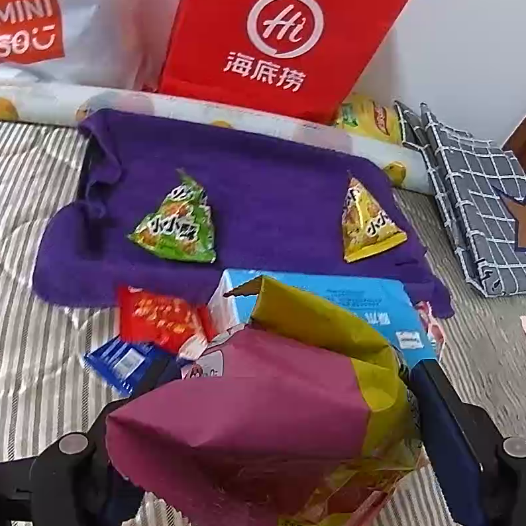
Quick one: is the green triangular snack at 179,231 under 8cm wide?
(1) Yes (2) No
1
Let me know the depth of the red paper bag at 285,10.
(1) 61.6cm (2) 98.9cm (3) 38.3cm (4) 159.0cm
3
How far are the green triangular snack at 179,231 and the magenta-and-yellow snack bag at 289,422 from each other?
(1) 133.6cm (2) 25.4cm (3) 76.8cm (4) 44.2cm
2
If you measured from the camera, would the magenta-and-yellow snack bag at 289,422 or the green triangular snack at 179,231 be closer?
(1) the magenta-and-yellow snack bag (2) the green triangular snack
1
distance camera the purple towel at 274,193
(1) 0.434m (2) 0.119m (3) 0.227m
1
